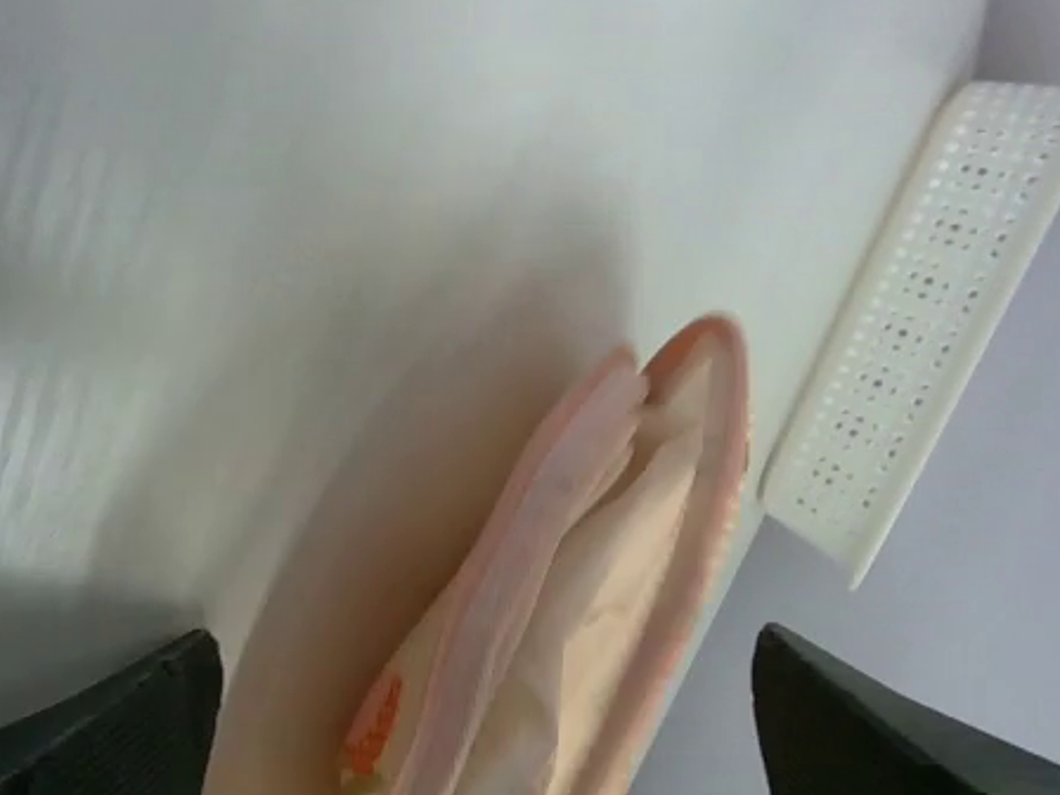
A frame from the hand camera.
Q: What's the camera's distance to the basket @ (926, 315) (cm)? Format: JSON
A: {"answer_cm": 55.3}
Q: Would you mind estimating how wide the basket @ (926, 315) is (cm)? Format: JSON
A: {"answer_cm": 8.9}
